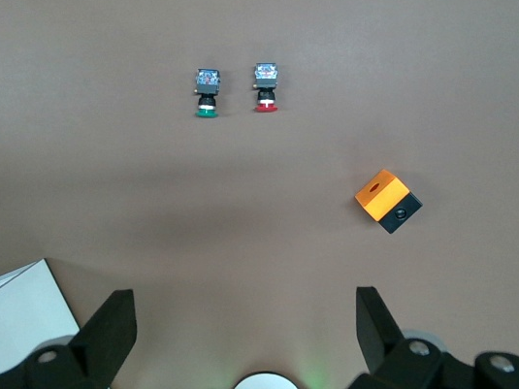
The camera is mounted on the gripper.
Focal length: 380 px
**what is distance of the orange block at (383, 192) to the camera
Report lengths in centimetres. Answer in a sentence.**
The orange block at (383, 192) lies at roughly 60.0 centimetres from the camera.

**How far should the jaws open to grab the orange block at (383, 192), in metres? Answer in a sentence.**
The orange block at (383, 192) has a width of 0.071 metres.

